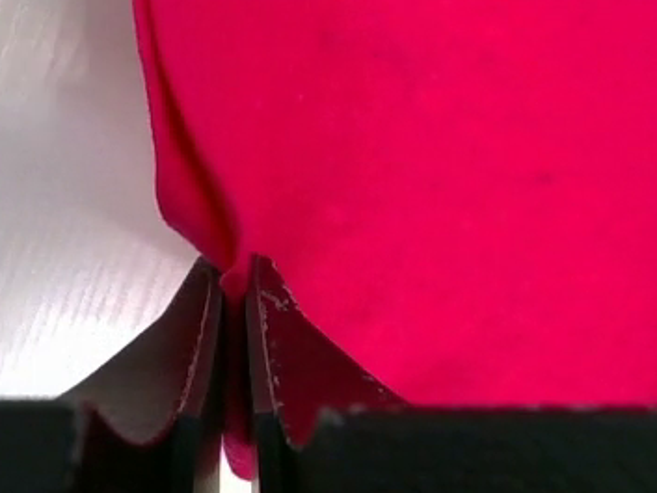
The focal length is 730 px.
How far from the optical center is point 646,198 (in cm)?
26.8

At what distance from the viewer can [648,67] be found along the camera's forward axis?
256 mm

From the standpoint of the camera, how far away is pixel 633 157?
0.262 meters

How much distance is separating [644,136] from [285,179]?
13.3cm

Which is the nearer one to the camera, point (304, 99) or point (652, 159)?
point (304, 99)

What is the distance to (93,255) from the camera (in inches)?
7.51

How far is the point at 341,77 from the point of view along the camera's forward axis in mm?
211

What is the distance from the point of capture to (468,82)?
229 mm

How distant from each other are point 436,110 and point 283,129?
0.051 m

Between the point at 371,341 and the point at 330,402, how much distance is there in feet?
0.503

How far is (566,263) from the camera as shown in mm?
262

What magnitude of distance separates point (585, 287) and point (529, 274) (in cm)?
2.4

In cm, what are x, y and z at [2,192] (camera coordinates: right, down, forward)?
(-8.2, -1.3, 17.7)

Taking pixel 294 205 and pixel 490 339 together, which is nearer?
pixel 294 205

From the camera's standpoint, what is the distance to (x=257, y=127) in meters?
0.203

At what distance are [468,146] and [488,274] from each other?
0.044 meters

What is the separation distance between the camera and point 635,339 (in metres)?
0.278

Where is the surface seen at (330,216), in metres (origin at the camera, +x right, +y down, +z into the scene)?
(0.000, -0.009, 0.219)

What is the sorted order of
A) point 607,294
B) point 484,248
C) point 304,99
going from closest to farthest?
1. point 304,99
2. point 484,248
3. point 607,294

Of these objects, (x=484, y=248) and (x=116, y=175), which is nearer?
(x=116, y=175)

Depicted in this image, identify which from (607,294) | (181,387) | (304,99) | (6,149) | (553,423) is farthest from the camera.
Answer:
(607,294)

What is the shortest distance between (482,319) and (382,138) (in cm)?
7.2

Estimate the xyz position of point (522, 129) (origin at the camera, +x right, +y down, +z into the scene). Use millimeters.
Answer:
(62, -38, 242)
